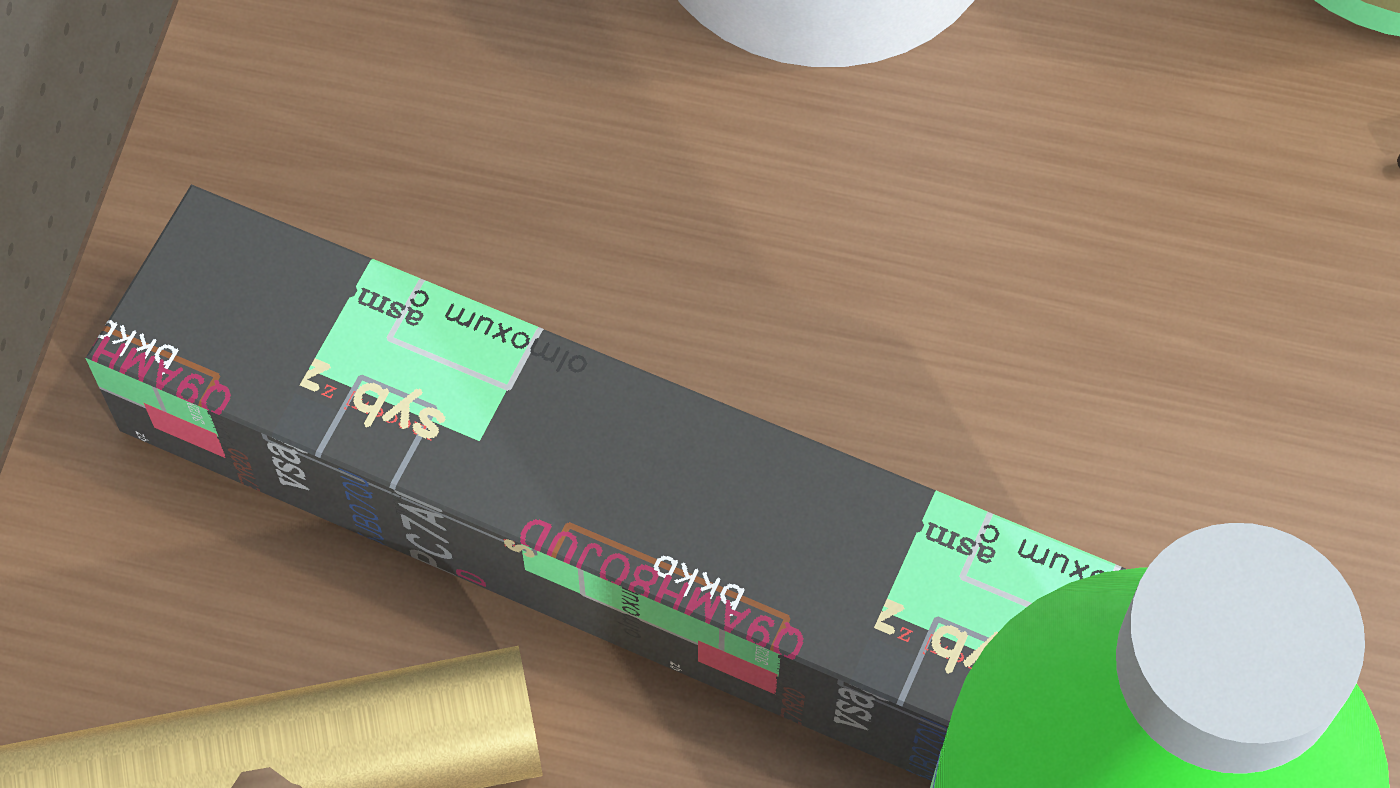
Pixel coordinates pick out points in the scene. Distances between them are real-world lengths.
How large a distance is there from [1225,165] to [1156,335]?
0.05 m

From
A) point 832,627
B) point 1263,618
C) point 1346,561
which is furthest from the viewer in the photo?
point 1346,561

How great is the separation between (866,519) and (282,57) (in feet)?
0.62

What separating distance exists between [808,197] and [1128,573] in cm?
21.5

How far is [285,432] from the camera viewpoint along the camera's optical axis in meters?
0.54

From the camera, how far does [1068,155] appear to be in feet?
2.00

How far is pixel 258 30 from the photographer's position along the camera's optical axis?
624 mm

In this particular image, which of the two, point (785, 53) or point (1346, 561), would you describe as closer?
point (1346, 561)

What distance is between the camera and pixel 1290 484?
57.6 cm

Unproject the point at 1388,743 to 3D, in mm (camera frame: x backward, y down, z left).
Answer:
(-552, 72, -142)

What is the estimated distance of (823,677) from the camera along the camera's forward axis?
520 millimetres

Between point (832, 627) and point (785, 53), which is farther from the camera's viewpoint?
point (785, 53)

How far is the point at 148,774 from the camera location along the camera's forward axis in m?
0.52

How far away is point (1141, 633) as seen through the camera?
342 millimetres

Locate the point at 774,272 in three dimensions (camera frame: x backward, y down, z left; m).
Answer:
(-0.597, -0.027, -0.017)

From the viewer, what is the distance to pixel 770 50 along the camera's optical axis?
61.8cm

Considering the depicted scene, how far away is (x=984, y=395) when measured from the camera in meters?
0.58

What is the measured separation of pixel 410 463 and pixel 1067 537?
142mm

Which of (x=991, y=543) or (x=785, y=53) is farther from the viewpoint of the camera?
(x=785, y=53)

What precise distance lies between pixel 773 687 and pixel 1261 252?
15.7 cm

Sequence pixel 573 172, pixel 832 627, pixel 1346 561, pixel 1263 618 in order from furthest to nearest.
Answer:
pixel 573 172
pixel 1346 561
pixel 832 627
pixel 1263 618

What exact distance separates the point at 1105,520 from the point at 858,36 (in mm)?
126

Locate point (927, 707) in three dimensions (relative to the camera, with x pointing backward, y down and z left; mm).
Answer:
(-514, 60, -44)
